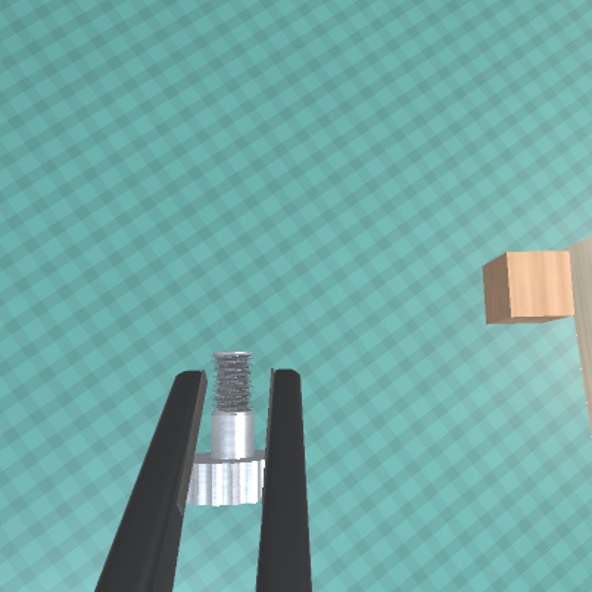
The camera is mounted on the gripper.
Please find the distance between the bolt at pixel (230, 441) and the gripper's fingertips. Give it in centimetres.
11.3 cm
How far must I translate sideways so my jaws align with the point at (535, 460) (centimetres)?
Right 13.0 cm
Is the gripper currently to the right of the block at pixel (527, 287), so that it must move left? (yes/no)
No
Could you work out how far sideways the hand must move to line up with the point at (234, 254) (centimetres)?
Left 2.5 cm
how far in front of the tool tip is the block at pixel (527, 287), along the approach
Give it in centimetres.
10.6 cm
